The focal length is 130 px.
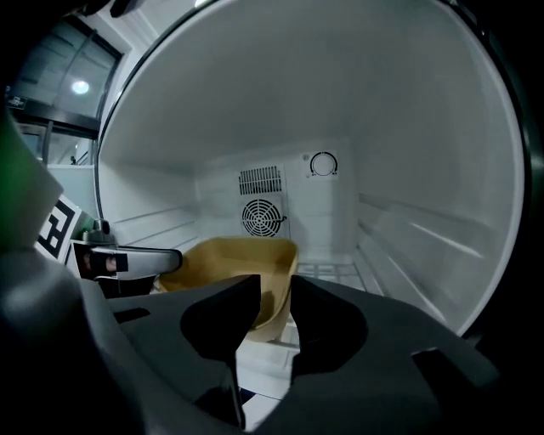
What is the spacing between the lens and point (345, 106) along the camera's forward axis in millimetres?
100

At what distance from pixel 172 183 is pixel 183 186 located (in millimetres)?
27

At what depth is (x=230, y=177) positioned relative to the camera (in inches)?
10.22

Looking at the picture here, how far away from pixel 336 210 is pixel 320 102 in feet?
0.543

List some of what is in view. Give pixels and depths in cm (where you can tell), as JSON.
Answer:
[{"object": "white mini fridge", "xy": [407, 229]}, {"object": "tan open container", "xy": [233, 254], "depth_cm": 18.4}, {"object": "dial", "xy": [324, 164], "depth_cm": 20.2}, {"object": "round fan grille", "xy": [257, 216], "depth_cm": 24.9}, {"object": "wire shelf", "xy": [339, 272]}]

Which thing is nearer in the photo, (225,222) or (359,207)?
(359,207)

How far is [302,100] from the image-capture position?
100 mm

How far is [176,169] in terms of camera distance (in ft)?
0.779

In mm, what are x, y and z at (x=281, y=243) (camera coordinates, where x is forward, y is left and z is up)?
(153, -11, -34)

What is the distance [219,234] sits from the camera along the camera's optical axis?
0.301m

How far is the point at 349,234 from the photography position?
0.677 feet

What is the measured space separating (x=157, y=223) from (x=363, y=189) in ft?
1.185

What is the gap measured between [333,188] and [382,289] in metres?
0.164

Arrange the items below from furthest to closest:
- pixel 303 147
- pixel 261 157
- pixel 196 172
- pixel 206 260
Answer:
pixel 196 172 → pixel 261 157 → pixel 303 147 → pixel 206 260

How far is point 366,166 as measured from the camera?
0.139 metres

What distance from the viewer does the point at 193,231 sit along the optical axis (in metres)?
0.290

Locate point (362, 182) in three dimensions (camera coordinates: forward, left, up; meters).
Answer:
(0.157, -0.127, 0.046)

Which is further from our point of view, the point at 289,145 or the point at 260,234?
the point at 260,234
